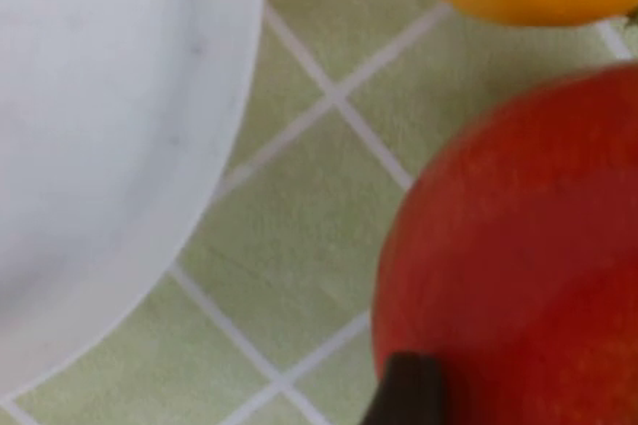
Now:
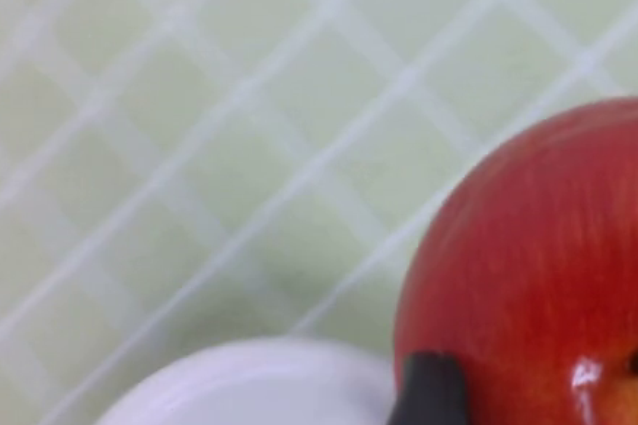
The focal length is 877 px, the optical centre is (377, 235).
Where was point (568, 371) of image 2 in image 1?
moved
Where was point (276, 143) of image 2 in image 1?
out of view
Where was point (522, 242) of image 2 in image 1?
moved
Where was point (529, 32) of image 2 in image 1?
out of view
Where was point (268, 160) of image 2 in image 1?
out of view
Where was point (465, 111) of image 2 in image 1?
out of view
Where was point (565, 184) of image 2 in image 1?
moved
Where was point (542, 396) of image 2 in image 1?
moved
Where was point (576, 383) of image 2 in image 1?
moved
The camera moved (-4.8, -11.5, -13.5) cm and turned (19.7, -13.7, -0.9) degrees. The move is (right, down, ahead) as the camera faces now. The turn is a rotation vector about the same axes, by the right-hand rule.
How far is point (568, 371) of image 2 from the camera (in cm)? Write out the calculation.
Same point in image 1: it moved, so can't triangulate
Estimated depth ≈ 10.5 cm
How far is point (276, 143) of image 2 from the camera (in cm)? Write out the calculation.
Same point in image 1: out of view, so can't triangulate
Estimated depth ≈ 31.4 cm
